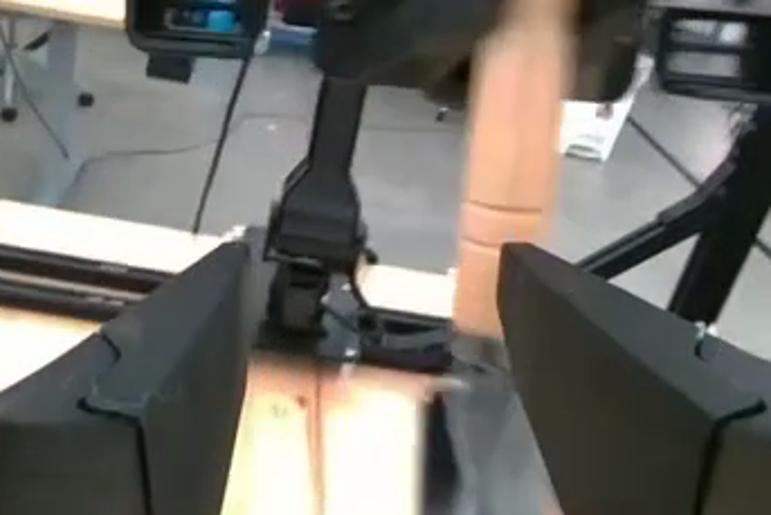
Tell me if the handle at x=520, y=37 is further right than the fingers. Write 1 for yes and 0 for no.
1
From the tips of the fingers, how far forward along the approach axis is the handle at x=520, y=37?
0.033m
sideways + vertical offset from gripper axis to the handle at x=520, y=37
right 0.027m and up 0.031m
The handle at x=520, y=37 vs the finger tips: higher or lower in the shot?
higher
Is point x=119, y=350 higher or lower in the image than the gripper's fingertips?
lower
